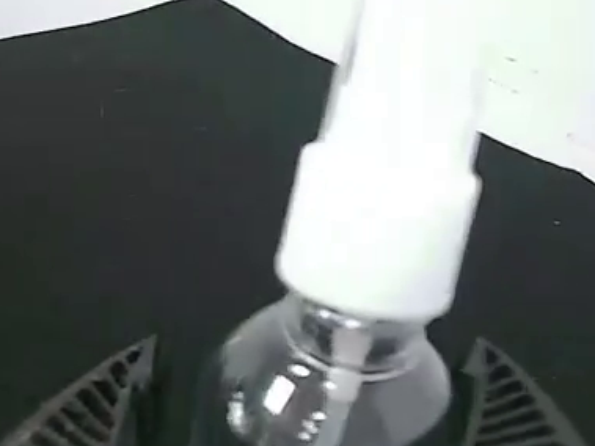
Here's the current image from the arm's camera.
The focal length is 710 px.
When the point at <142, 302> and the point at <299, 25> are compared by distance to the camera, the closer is the point at <142, 302>.
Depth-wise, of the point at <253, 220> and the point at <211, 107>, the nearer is the point at <253, 220>.
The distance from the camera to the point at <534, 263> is 28.8 centimeters.
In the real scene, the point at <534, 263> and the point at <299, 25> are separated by 23.7 centimeters, point to point.
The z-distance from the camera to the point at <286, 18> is 46.0 centimeters.
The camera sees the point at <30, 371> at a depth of 21.2 centimeters.
